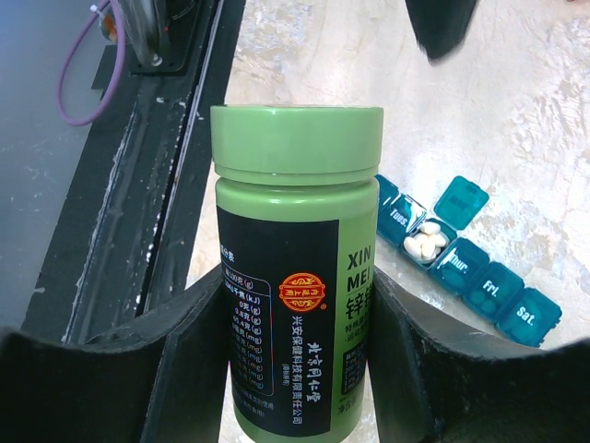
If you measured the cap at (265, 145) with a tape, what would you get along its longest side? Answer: 0.045 meters
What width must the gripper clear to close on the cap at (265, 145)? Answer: 0.018 meters
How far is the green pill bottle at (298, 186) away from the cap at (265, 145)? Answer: 0.013 meters
